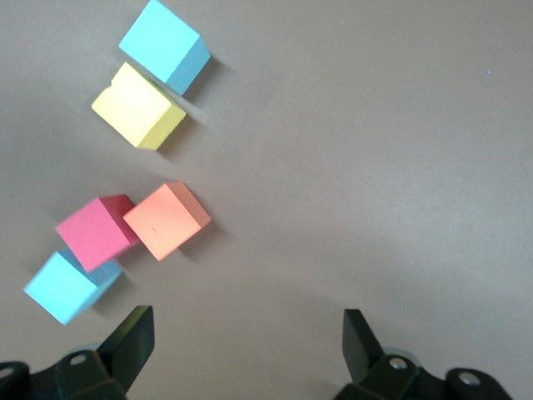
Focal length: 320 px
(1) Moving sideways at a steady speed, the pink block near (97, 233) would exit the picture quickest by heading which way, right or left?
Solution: left
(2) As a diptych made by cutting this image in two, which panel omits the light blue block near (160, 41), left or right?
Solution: right
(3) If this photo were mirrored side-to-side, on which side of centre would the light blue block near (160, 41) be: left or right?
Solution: right
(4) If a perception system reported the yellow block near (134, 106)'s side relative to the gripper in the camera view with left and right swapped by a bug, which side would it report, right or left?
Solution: right
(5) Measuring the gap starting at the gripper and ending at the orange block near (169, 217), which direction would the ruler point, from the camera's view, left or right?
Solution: left
